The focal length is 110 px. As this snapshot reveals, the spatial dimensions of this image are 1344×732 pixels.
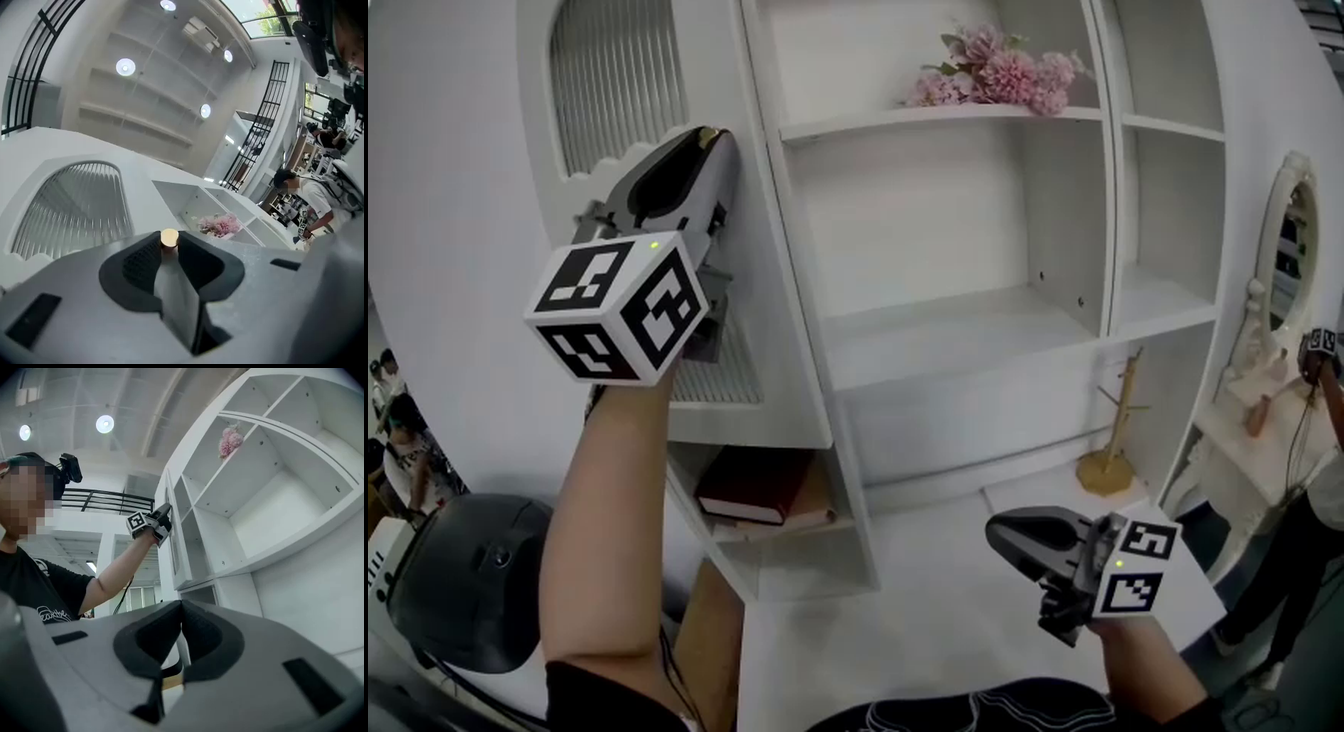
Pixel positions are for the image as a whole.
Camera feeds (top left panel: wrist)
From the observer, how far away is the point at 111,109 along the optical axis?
112.55 inches

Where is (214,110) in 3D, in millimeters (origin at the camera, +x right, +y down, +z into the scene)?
(1787, -3654, 4871)

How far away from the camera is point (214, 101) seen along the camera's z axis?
4.722 meters

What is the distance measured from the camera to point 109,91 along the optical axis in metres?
2.477

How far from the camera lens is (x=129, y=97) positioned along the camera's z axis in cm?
296.0

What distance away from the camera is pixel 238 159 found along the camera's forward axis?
444.1 cm

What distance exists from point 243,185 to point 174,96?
4.455 meters

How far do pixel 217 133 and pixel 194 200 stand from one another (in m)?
5.368

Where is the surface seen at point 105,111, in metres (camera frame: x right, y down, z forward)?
(-2.628, -2.529, 2.772)

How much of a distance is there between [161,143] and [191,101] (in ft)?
7.837

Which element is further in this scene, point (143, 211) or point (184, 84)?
point (184, 84)

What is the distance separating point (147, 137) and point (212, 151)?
322.8 centimetres

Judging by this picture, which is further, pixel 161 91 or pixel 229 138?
pixel 229 138

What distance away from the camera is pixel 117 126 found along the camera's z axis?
3.361 metres

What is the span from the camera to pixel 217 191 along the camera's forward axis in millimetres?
764

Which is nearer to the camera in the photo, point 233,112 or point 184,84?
point 184,84

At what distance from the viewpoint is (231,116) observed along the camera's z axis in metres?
4.638
